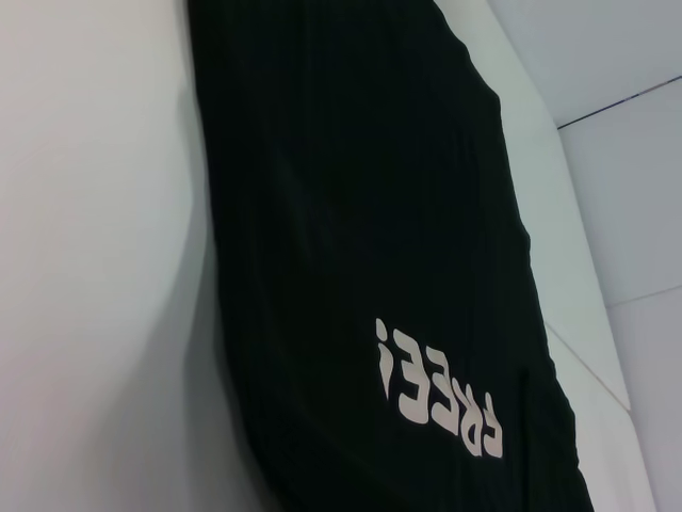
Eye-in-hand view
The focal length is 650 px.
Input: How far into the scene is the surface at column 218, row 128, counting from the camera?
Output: 29.0cm
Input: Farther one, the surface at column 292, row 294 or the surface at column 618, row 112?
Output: the surface at column 618, row 112
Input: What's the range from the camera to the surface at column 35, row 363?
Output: 18.4cm
